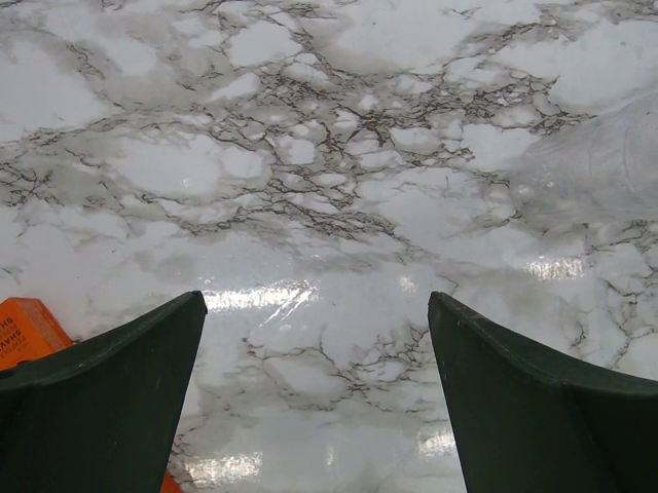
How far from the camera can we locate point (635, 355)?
0.975ft

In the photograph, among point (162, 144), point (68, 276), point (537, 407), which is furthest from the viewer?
point (162, 144)

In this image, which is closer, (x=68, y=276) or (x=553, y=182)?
(x=68, y=276)

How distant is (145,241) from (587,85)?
380mm

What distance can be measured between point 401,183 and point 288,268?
0.109m

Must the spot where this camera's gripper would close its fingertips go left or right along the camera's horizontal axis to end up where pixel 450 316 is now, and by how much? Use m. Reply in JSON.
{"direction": "right", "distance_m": 0.043}

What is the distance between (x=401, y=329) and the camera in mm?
289

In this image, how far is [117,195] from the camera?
294 mm

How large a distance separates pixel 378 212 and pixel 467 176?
7.7 centimetres

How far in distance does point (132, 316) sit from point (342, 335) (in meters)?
0.148

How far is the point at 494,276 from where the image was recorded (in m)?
0.301

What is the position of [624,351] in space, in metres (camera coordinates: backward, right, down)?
(-0.297, 0.219, 0.075)

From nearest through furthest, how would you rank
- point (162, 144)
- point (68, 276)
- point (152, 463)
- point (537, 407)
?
point (537, 407) < point (152, 463) < point (68, 276) < point (162, 144)

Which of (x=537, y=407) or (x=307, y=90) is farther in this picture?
(x=307, y=90)

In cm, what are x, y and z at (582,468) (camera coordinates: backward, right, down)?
(-6.3, 3.9, 3.4)

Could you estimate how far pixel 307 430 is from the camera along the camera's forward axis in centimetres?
27.2

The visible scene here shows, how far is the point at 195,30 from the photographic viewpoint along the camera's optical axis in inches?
12.74

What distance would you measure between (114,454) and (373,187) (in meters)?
0.251

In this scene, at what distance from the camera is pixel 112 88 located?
0.309 metres

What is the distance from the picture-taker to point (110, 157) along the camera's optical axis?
29.9 cm

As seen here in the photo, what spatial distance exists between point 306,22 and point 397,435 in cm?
32.9

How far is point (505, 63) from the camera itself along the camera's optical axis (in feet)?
1.106

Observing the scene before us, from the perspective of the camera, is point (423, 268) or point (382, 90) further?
point (382, 90)

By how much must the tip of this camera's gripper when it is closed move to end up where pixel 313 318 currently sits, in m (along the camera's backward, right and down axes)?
(-0.137, -0.007, 0.029)

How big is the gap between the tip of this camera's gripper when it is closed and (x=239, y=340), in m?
0.150

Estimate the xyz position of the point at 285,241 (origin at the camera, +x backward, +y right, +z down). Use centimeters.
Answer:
(-29.6, -3.4, -0.7)

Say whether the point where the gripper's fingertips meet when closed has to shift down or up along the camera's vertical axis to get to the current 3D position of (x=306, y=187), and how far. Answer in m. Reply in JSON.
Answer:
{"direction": "up", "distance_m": 0.067}
